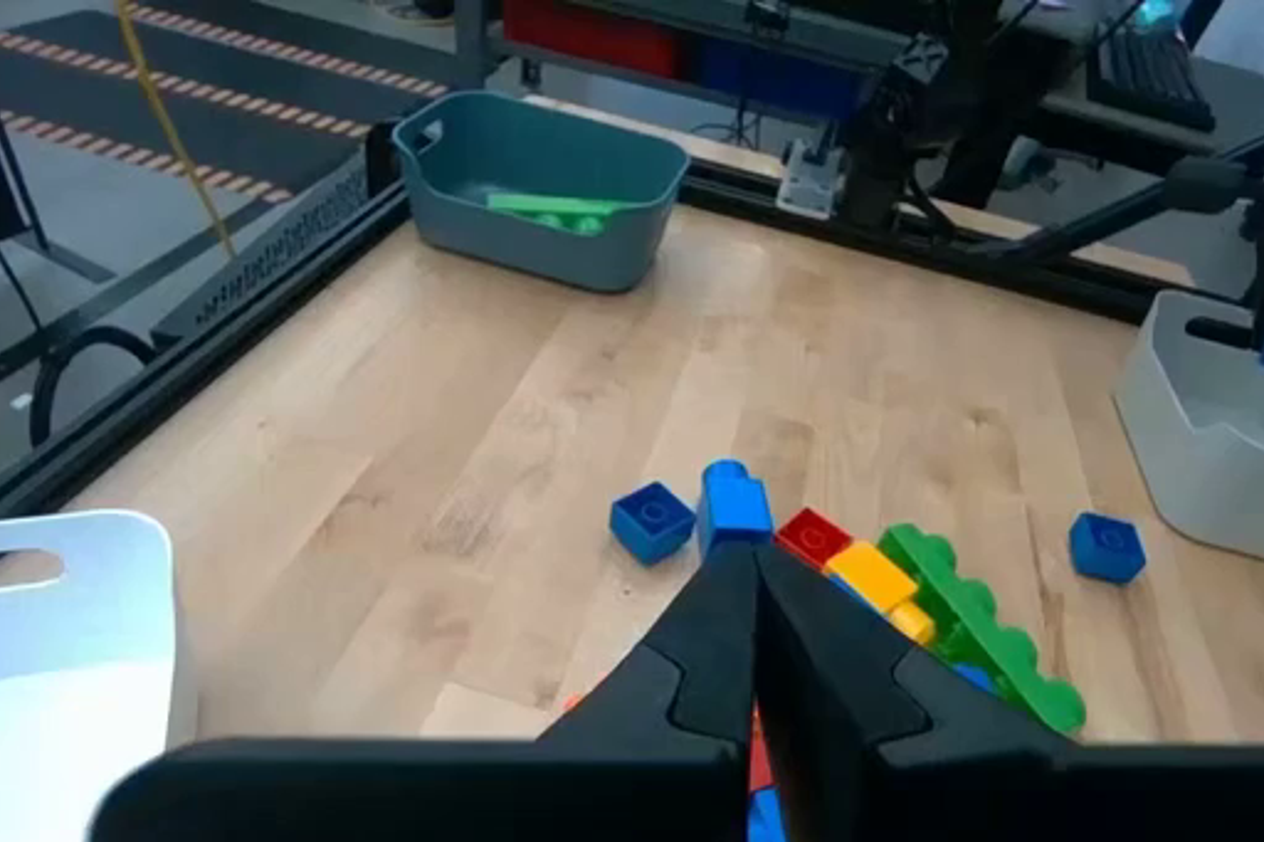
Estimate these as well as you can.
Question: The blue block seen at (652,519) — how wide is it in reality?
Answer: About 3.7 centimetres

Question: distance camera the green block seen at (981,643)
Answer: About 36.6 centimetres

